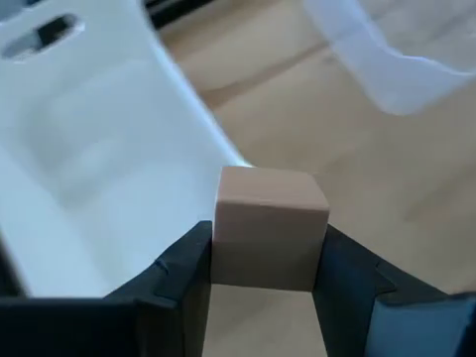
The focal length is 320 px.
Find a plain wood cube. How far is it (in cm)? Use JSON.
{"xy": [273, 206], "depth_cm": 8.4}
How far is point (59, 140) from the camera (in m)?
0.267
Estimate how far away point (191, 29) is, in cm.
29.3
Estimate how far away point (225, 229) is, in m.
0.086
